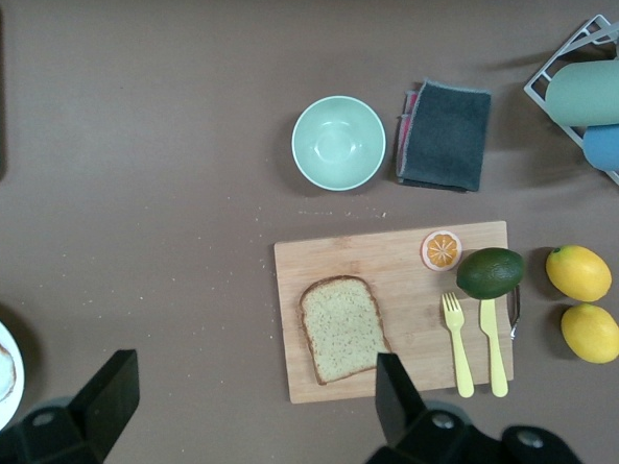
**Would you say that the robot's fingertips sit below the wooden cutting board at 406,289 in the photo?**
Yes.

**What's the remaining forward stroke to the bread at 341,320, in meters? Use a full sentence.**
Along the gripper's pointing direction, the bread at 341,320 lies ahead of the fingertips by 0.396 m.

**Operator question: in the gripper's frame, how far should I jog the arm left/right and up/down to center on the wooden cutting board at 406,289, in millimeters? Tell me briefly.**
Go 183 mm right and 92 mm down.

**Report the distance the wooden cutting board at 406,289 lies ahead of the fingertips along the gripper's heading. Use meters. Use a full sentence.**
The approach depth from the fingertips to the wooden cutting board at 406,289 is about 0.398 m.

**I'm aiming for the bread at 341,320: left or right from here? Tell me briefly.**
The bread at 341,320 is positioned to the gripper's right.

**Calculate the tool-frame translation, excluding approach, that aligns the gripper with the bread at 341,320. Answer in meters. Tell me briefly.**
Shift 0.091 m right and 0.137 m down.

